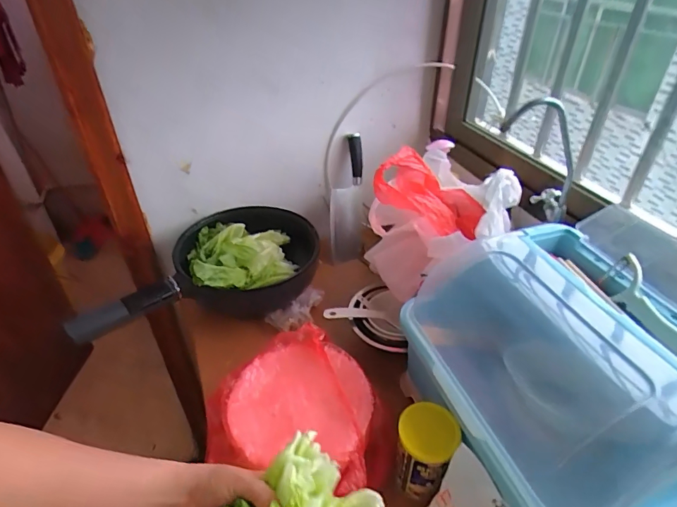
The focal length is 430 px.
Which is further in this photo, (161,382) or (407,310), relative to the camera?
(161,382)

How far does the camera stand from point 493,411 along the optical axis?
0.60m

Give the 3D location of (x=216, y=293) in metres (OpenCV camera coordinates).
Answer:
(-0.212, 0.071, 0.740)

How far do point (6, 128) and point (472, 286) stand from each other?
6.992 feet

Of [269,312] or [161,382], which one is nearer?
[269,312]

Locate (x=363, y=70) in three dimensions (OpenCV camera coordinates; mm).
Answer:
(36, -266, 616)

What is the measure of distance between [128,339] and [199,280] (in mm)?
1189

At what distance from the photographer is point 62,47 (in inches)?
24.73

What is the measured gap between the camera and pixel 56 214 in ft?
7.92

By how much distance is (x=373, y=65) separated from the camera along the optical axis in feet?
2.00

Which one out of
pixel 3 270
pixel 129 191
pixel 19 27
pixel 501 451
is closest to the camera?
pixel 501 451

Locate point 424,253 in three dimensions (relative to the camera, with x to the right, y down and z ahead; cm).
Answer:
(14.1, -0.1, 69.5)

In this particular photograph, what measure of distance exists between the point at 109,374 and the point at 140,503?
1532 millimetres

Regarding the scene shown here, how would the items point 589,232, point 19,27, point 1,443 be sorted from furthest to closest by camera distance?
point 19,27 > point 589,232 > point 1,443

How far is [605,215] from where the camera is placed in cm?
58.5

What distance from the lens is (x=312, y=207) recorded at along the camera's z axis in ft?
3.46

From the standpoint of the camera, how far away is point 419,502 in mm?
560

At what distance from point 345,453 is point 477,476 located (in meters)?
0.17

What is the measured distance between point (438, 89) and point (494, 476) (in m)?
0.84

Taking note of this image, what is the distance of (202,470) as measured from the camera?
0.41 m

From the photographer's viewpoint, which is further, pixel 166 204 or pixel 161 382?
pixel 161 382

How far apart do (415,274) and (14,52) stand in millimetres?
1802

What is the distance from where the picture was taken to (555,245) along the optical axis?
0.59 meters
